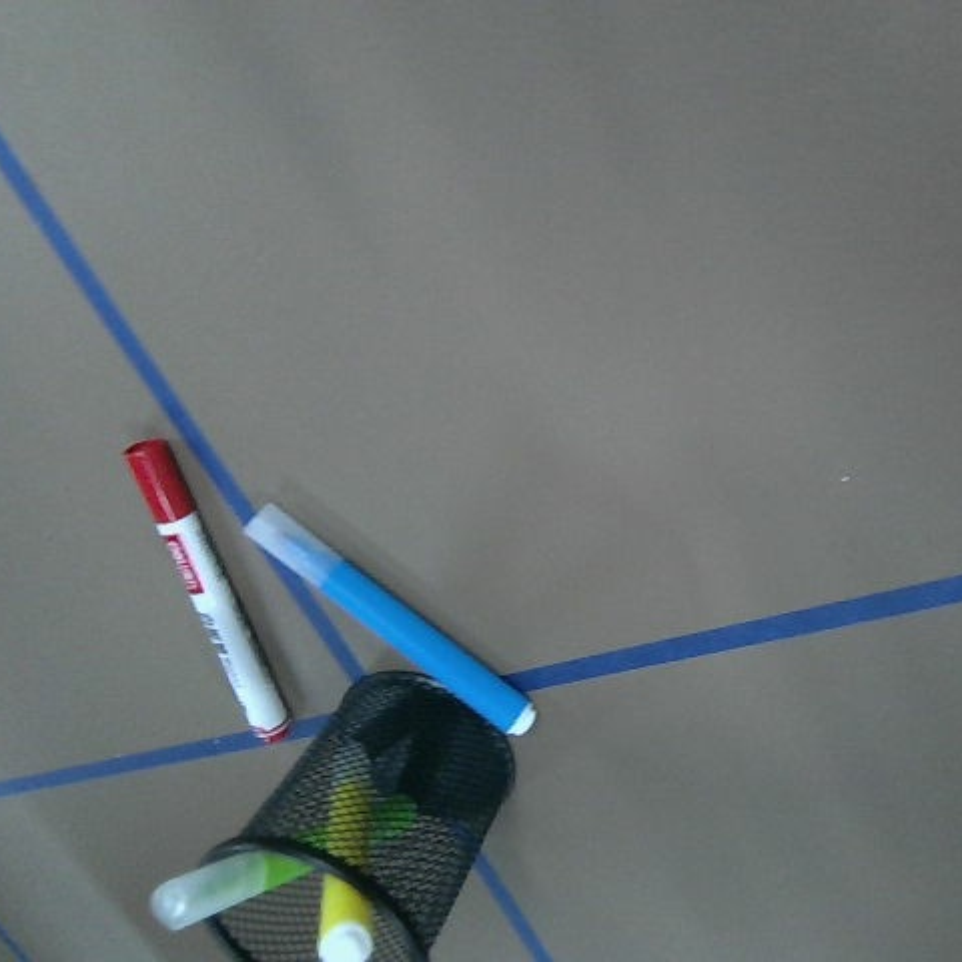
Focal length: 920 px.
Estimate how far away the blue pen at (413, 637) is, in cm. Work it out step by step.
True size ≈ 13.4 cm
Endpoints: (255, 516), (530, 727)
Size in pixels = sqrt((530 - 255)^2 + (727 - 516)^2) = 347 px
Distance = focal length * true size / size in pixels = 920 * 13.4 / 347 = 35.5 cm
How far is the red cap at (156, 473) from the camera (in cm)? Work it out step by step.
True size ≈ 3.2 cm
Endpoints: (143, 442), (176, 517)
Size in pixels = sqrt((176 - 143)^2 + (517 - 442)^2) = 82 px
Distance = focal length * true size / size in pixels = 920 * 3.2 / 82 = 35.9 cm
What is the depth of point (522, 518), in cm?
33.2
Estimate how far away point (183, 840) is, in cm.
48.8
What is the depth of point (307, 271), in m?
0.309
